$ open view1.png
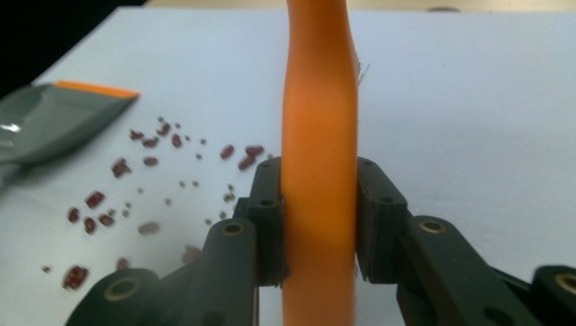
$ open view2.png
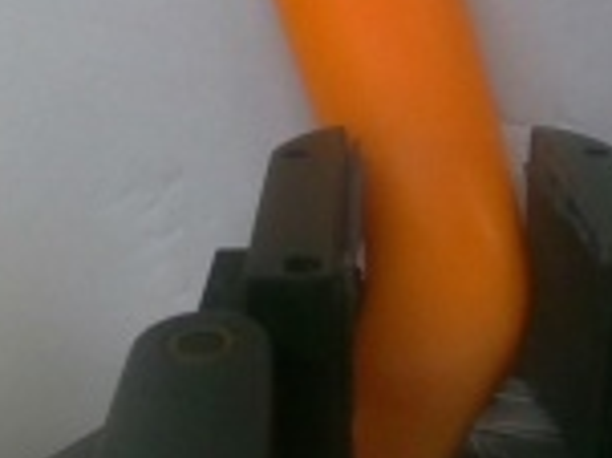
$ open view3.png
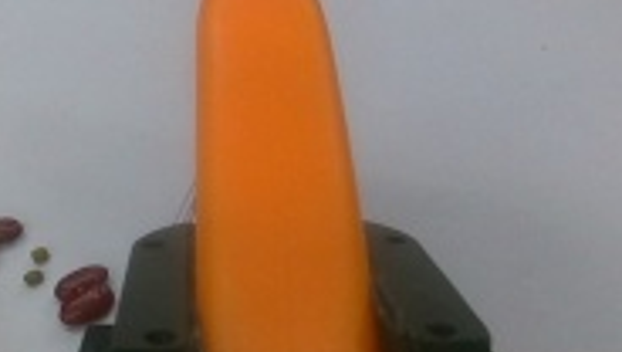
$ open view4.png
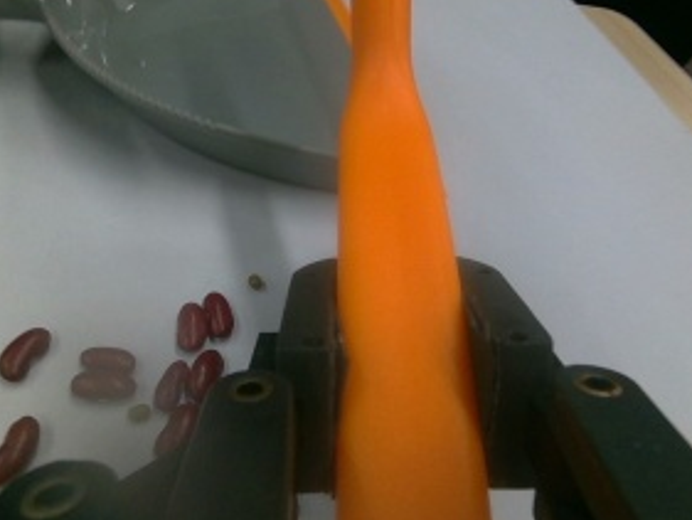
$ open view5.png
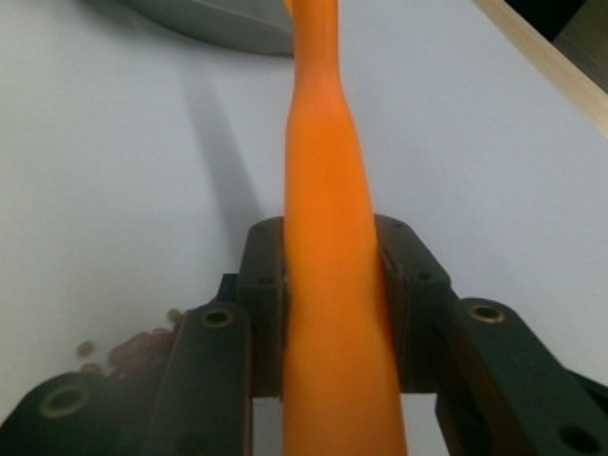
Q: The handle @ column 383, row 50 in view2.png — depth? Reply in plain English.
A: It's about 9.1 centimetres away.
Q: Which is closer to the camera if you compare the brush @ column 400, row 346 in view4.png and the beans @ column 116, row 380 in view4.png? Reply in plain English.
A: The brush, it seems.
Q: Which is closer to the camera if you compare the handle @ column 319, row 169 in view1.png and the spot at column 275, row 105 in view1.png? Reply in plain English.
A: Should be the handle @ column 319, row 169 in view1.png.
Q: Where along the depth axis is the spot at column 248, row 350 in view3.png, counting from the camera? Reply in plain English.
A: Approximately 7.8 centimetres.
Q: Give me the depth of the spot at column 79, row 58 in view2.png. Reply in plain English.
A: Close to 13.1 centimetres.
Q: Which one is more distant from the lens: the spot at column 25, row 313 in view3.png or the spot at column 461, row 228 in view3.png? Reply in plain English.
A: Probably the spot at column 461, row 228 in view3.png.
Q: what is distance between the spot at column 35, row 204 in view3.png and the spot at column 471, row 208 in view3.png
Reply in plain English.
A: That's roughly 12.6 centimetres.
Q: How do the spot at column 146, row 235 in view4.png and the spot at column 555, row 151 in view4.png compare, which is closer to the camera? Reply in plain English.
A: Should be the spot at column 146, row 235 in view4.png.
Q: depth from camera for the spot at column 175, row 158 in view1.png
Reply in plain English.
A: It's about 28.4 centimetres away.
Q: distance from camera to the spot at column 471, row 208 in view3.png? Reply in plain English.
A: About 21.8 centimetres from the camera.
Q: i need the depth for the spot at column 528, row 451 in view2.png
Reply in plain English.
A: Looks like 8.8 centimetres.
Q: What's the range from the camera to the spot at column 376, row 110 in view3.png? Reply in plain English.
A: About 24.2 centimetres from the camera.
